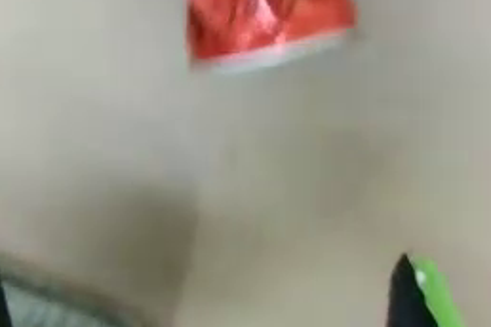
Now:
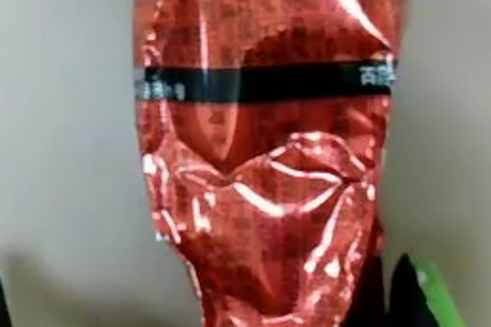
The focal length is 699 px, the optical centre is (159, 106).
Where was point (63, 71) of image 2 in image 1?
out of view
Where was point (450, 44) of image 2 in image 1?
out of view
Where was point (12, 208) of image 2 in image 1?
out of view
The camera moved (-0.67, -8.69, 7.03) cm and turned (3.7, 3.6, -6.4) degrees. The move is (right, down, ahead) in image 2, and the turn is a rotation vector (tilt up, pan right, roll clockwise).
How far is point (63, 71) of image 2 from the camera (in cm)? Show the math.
Same point in image 1: out of view, so can't triangulate
Depth ≈ 15.6 cm
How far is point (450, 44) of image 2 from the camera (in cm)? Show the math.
Same point in image 1: out of view, so can't triangulate
Depth ≈ 14.9 cm
